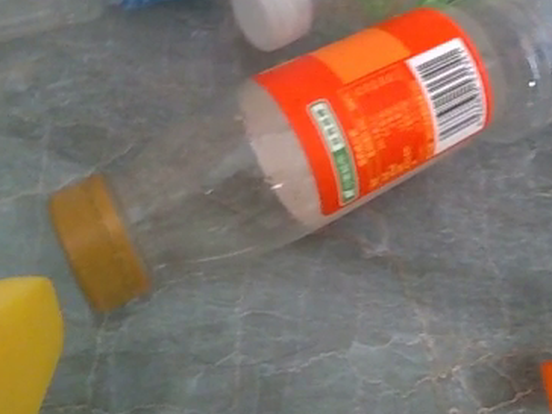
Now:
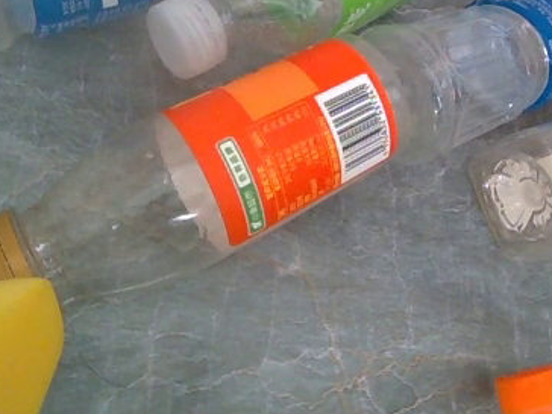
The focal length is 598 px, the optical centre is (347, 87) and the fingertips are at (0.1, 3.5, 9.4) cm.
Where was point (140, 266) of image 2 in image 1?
[226, 237]
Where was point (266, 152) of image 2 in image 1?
[358, 115]
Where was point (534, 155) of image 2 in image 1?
out of view
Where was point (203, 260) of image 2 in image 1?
[288, 234]
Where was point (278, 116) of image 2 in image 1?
[370, 78]
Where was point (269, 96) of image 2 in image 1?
[360, 59]
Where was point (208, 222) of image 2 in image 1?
[296, 190]
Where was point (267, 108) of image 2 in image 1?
[359, 71]
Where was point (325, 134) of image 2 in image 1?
[418, 99]
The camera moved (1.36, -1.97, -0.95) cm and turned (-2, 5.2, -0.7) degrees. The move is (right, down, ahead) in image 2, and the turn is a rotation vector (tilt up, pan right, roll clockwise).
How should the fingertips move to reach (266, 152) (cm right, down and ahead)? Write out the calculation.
Match in image 1: (358, 115)
Lens distortion: small
Corrected for the turn = (358, 115) rotated by (2, -5.2, 0.7) degrees = (303, 94)
Parallax in y = 94 - 152 = -58 px
Pixels from centre = 94 - 87 = 7 px
Depth = (focal length × move down - pixels from centre × move ahead) / parallax = (598 × (-1.97) - 7 × (-0.95)) / (-58) = (-1178.06 - (-6.65)) / (-58) = -1171.41 / (-58) = 20.2 cm
Right of the camera = (x - centre x) × depth / focal length = (266 - 347) × 20.2 / 598 = -2.7 cm
Down from the camera = (y - centre y) × depth / focal length = (152 - 87) × 20.2 / 598 = 2.2 cm
From the fingertips = (right, down, depth) - fingertips = (-2.7, 2.2, 20.2) - (0.1, 3.5, 9.4) = (-2.8, -1.3, 10.8) cm
Is that point where the fingertips would close? no
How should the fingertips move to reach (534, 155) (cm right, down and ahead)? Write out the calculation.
Match in image 1: out of view, so can't triangulate
Estimated depth ≈ 26.1 cm
Right of the camera = (x - centre x) × depth / focal length = (534 - 347) × 26.1 / 598 = 8.2 cm
Down from the camera = (y - centre y) × depth / focal length = (155 - 87) × 26.1 / 598 = 3.0 cm
From the fingertips = (right, down, depth) - fingertips = (8.2, 3.0, 26.1) - (0.1, 3.5, 9.4) = (8.1, -0.5, 16.7) cm
Is that point where the fingertips would close? no
